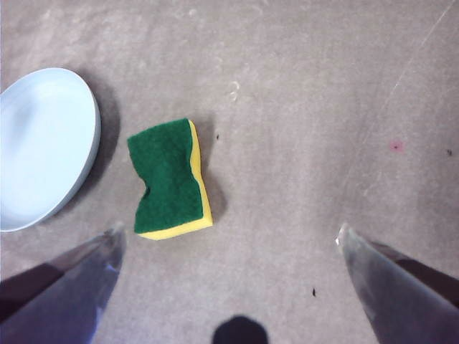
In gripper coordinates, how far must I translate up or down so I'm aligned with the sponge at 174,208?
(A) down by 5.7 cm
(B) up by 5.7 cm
(A)
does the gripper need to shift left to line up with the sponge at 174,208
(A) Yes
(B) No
(A)
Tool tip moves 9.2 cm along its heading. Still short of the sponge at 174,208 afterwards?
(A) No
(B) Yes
(B)
